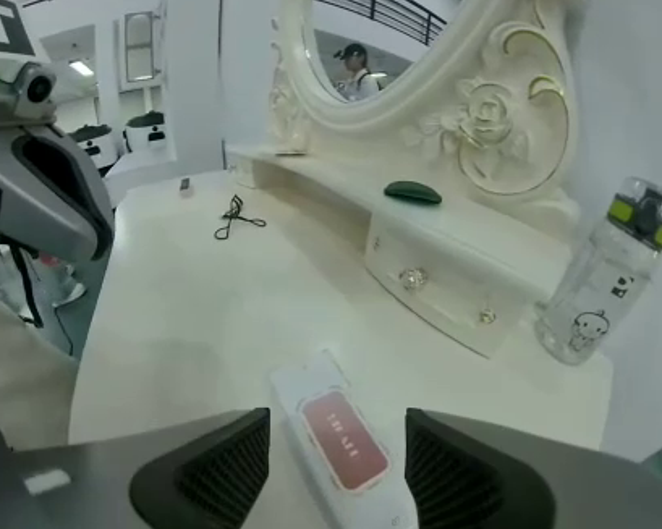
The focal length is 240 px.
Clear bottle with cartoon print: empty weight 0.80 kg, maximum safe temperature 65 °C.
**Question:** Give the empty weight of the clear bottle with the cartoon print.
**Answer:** The clear bottle's empty weight is 0.80 kg.

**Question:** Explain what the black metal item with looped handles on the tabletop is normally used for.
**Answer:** It looks like an eyelash curler, which is used to curl the eyelashes upward.

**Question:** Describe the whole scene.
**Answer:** A robot gripper with two black fingers is positioned over a white vanity table with an ornate carved mirror and a small drawer unit. On the table are a white and pink package, a dark looped metal tool and a clear bottle with a cartoon print, while a dark green oval object rests on the raised shelf. A person in a dark cap is reflected in the mirror, and other white furniture and robotic equipment can be seen to the left.

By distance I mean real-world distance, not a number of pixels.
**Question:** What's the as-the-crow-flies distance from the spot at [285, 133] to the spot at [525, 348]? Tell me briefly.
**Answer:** Approximately 62.7 cm.

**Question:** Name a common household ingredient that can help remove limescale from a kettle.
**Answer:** White vinegar can help remove limescale from a kettle.

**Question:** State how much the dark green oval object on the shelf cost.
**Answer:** Can't tell the price from the photo.

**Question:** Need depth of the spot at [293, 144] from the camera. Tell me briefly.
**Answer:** Roughly 44.8 cm.

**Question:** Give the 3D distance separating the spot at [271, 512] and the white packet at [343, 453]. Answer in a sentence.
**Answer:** I get 5.1 cm.

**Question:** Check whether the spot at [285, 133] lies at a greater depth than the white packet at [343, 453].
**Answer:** yes

